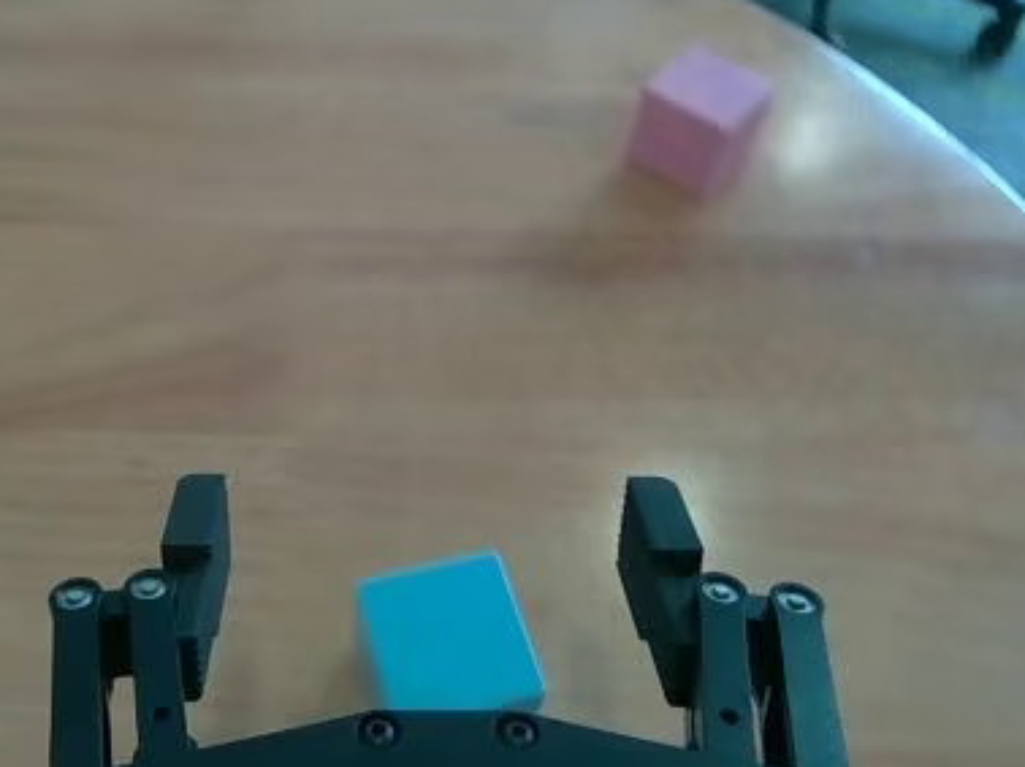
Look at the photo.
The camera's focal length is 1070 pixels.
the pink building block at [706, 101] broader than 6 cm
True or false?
false
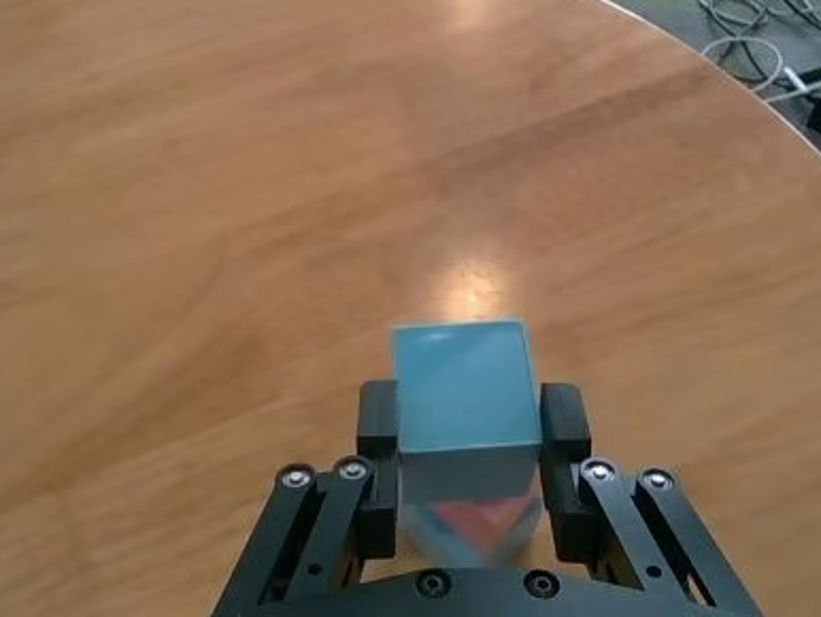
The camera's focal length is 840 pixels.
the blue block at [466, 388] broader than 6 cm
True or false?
false
